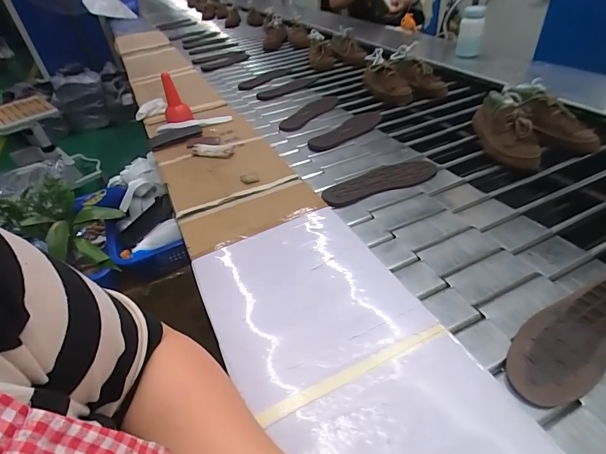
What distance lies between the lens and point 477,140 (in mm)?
870

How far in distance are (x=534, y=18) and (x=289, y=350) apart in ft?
4.540

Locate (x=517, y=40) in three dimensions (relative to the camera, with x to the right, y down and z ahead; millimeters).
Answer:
(738, -641, 1203)

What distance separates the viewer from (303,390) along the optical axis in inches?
14.74

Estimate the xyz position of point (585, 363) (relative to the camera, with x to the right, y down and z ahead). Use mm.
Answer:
(331, 159, 410)

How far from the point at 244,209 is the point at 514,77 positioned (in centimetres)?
102.4

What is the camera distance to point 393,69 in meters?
1.104

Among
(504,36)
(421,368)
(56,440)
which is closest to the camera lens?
(56,440)

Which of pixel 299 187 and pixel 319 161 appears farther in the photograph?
pixel 319 161

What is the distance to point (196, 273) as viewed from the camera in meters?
0.531

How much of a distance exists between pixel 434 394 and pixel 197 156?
67.2cm

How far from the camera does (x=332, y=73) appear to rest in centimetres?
135.4

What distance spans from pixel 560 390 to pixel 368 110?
2.825 ft

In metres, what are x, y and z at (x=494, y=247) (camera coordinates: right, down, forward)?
(0.313, 0.034, 0.571)

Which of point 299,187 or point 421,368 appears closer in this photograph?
point 421,368

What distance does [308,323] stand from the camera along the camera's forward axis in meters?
0.439

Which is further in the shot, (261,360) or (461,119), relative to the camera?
(461,119)

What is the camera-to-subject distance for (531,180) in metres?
0.700

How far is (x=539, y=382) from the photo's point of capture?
399 mm

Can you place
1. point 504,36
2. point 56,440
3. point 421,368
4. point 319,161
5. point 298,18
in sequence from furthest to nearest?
point 298,18, point 504,36, point 319,161, point 421,368, point 56,440

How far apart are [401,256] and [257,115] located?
2.388ft

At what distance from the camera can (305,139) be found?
3.044ft

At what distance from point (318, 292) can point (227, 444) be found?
0.249 metres
